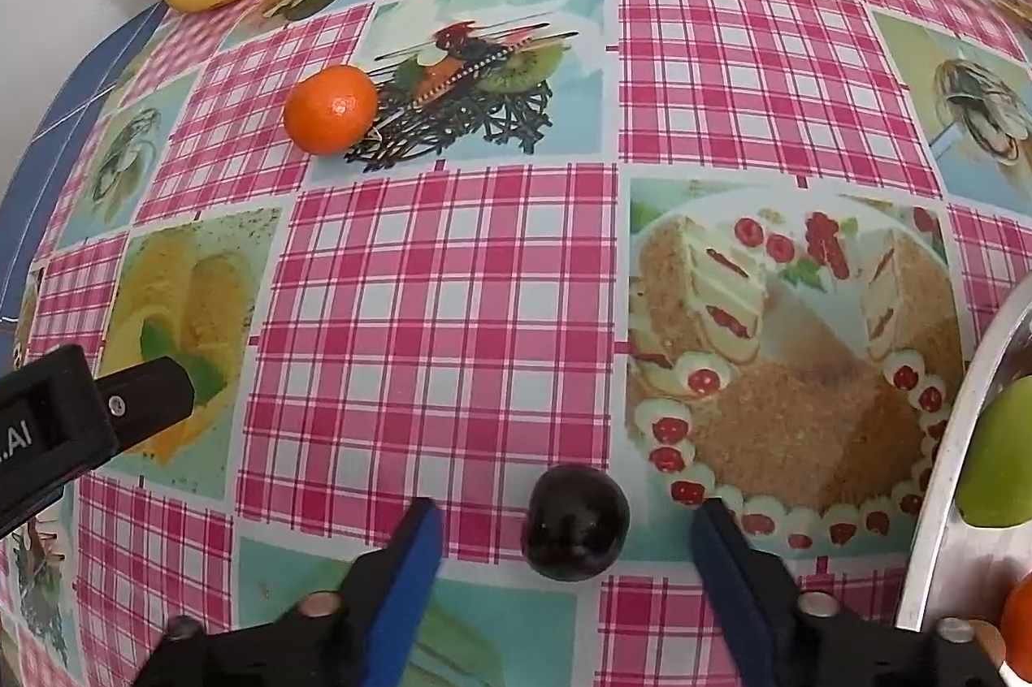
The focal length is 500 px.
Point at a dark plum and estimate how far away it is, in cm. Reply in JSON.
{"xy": [576, 534], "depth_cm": 10.6}
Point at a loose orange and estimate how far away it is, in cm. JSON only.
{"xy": [330, 110], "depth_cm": 14.2}
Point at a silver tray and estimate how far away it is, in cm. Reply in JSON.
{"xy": [964, 407], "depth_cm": 9.0}
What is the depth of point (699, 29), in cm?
16.2
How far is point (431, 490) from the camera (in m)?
0.134
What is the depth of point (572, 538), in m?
0.106
